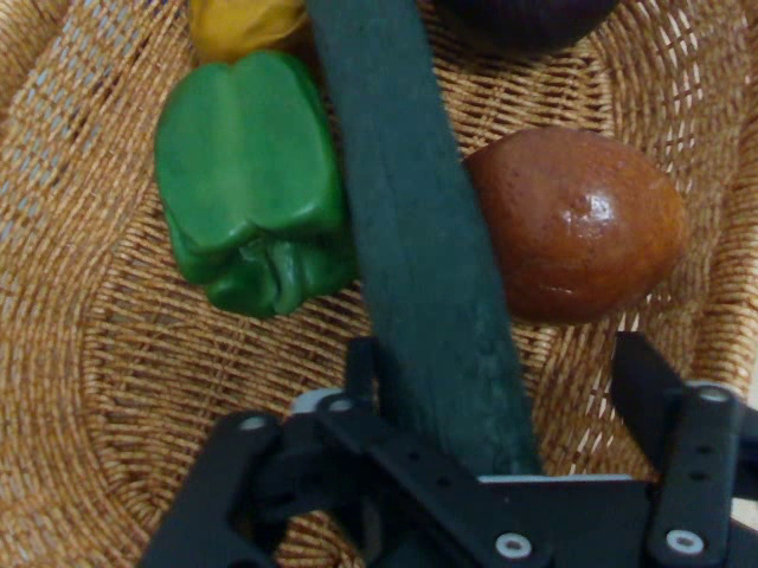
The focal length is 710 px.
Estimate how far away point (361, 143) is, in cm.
19.9
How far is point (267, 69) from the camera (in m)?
0.243
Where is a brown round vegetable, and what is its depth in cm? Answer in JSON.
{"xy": [573, 226], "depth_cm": 21.3}
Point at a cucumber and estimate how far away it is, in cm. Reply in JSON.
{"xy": [415, 236], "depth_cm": 17.8}
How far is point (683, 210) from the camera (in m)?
0.222
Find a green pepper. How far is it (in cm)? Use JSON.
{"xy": [250, 178], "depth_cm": 22.7}
